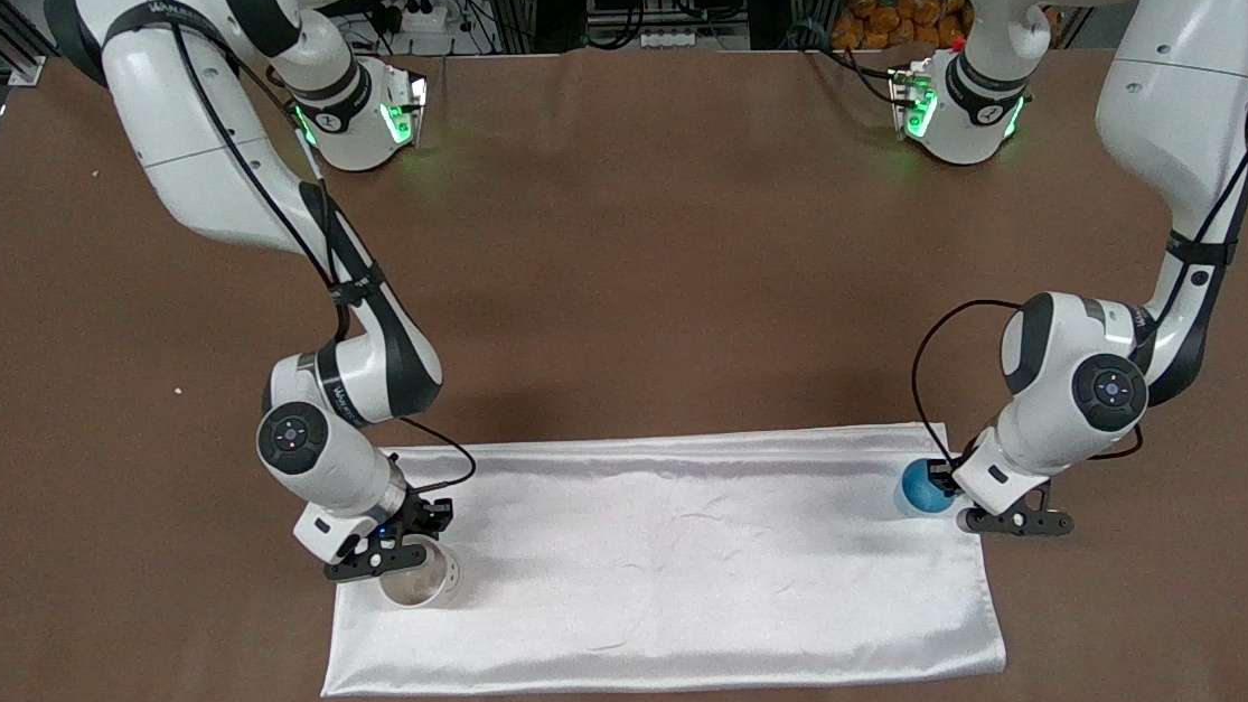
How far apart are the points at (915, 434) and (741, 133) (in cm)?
59.0
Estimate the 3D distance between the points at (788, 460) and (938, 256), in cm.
43.4
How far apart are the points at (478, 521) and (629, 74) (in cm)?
82.3
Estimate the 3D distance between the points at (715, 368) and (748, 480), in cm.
18.6
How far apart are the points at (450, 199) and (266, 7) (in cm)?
56.9
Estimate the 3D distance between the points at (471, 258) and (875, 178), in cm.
69.4
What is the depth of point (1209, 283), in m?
0.685
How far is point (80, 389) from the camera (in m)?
1.143
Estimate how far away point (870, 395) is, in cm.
111.8
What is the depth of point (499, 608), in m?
1.016
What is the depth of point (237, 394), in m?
1.145
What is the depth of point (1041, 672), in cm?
97.8
